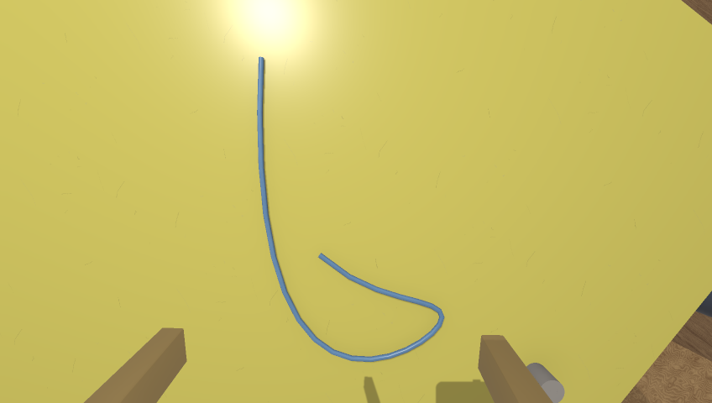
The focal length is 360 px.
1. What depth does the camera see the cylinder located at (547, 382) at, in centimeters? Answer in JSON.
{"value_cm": 36.0}
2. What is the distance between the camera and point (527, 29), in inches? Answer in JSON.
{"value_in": 14.6}
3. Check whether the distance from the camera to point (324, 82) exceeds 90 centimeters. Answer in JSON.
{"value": false}
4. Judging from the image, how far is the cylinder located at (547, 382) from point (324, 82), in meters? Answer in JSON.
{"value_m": 0.380}
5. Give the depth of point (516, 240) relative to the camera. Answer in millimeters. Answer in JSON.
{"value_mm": 385}
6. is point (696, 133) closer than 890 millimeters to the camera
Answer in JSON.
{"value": true}
